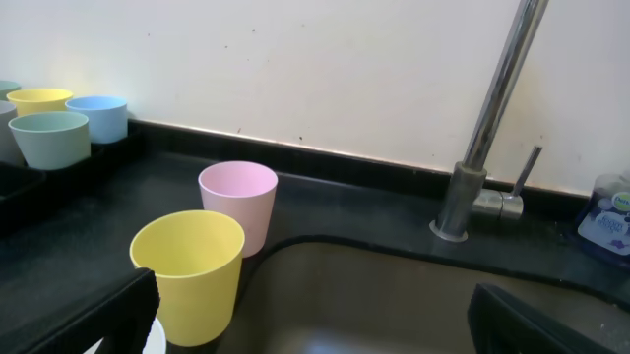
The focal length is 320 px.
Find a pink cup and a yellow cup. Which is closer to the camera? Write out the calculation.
Pink cup: pixel (237, 182), depth ~ 35.0 cm
Yellow cup: pixel (187, 246), depth ~ 26.5 cm
Compare the depths: 26.5 < 35.0
Closer: yellow cup
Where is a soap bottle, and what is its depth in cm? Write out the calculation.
Location: (602, 222)
Opposite edges: (601, 175), (601, 257)
Apparent size = 257 - 175 = 82 px
Physical size ~ 10.4 cm
Distance = focal length * physical size / apparent size = 320 * 10.4 / 82 = 40.6 cm
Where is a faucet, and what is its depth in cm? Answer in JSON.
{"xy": [469, 200], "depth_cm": 37.7}
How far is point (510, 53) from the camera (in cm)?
33.0
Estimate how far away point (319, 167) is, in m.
0.49
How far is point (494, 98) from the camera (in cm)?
34.7
